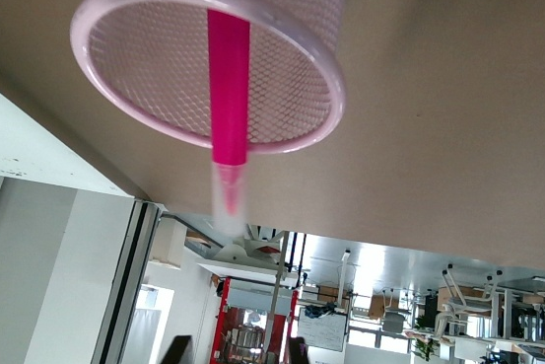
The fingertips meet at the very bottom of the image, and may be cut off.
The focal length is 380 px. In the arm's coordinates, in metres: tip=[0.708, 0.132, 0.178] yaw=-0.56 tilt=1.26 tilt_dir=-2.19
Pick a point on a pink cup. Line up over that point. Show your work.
Pink cup: at (279, 136)
Where the gripper would land: (304, 6)
Offset right in the picture: about 0.001 m
Offset up in the picture: about 0.021 m (as if seen from straight overhead; perspective puts the point's pixel below the landing spot)
Picture right, in the arm's axes = (cos(yaw), sin(yaw)) = (cos(-0.56), sin(-0.56)) = (0.847, -0.531)
Picture up, in the arm's axes = (-sin(yaw), cos(yaw)) = (0.531, 0.847)
Move = offset right * picture right + offset up * picture up = 0.001 * (0.847, -0.531) + 0.021 * (0.531, 0.847) = (0.012, 0.017) m
New position = tip + move = (0.708, 0.132) + (0.012, 0.017) = (0.720, 0.149) m
Length of the move = sqrt(0.012^2 + 0.017^2) = 0.021 m
Lined up before moving (within 0.02 m)? 0.021 >= 0.02, so no
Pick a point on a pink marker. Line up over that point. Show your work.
Pink marker: at (228, 82)
Where the gripper would land: (304, 6)
Offset right in the picture: about -0.018 m
Offset up in the picture: about 0.058 m (as if seen from straight overhead; perspective puts the point's pixel below the landing spot)
Picture right, in the arm's axes = (cos(yaw), sin(yaw)) = (cos(-0.56), sin(-0.56)) = (0.847, -0.531)
Picture up, in the arm's axes = (-sin(yaw), cos(yaw)) = (0.531, 0.847)
Move = offset right * picture right + offset up * picture up = -0.018 * (0.847, -0.531) + 0.058 * (0.531, 0.847) = (0.016, 0.059) m
New position = tip + move = (0.708, 0.132) + (0.016, 0.059) = (0.724, 0.191) m
Length of the move = sqrt(0.016^2 + 0.059^2) = 0.061 m
Lined up before moving (within 0.02 m)? 0.061 >= 0.02, so no
